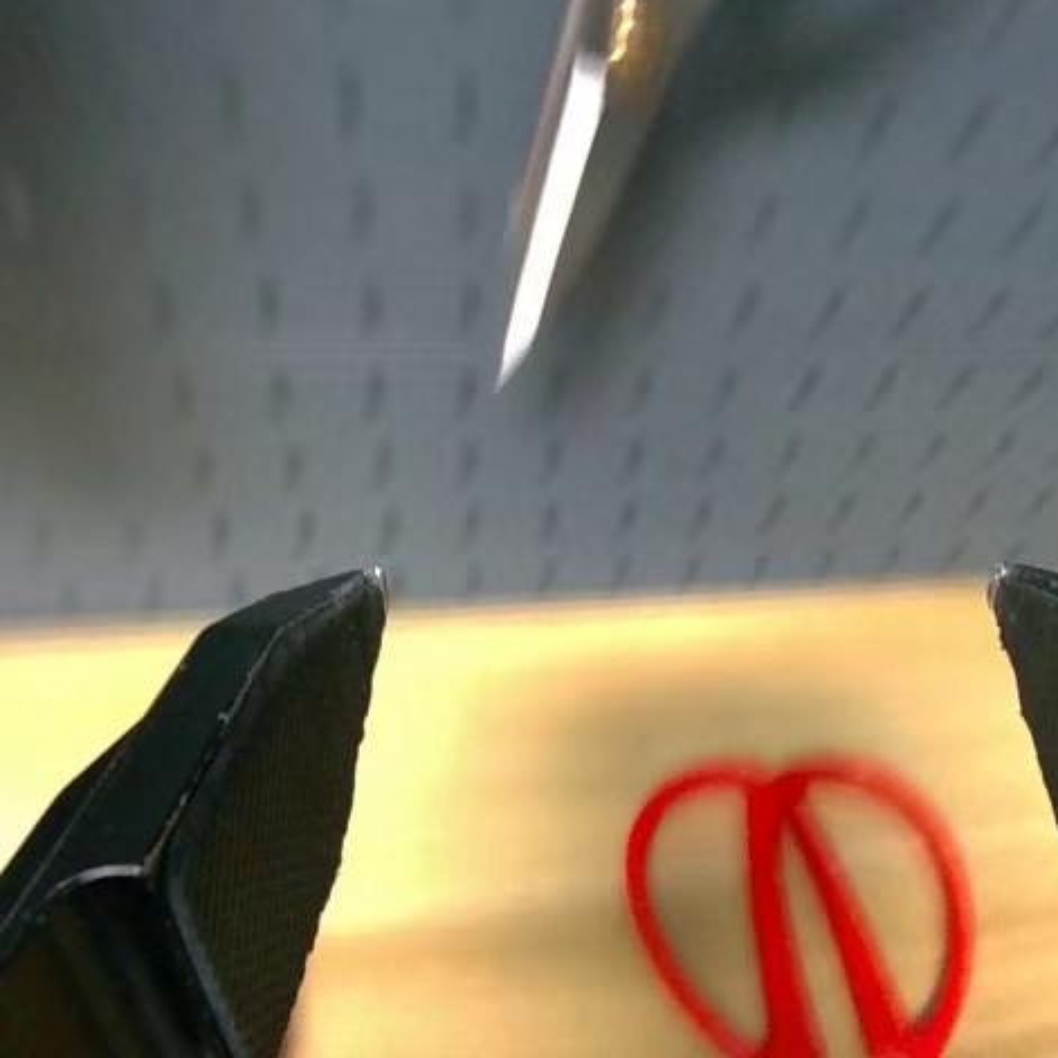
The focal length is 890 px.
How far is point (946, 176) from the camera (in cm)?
23.7
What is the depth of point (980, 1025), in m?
0.22
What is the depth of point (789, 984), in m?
0.23
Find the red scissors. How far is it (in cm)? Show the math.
Pixel: (778, 809)
Opposite edges: (632, 908), (971, 908)
Span in the image = 971 − 632 = 339 px
Actual span ≈ 9.4 cm
Depth = focal length × actual span ÷ span in the image = 890 × 9.4 ÷ 339 = 24.7 cm
